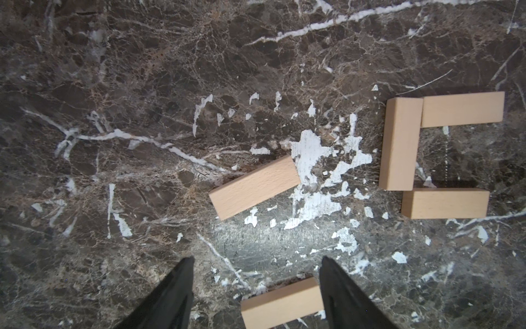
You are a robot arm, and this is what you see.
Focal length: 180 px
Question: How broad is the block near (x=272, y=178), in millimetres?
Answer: 30 mm

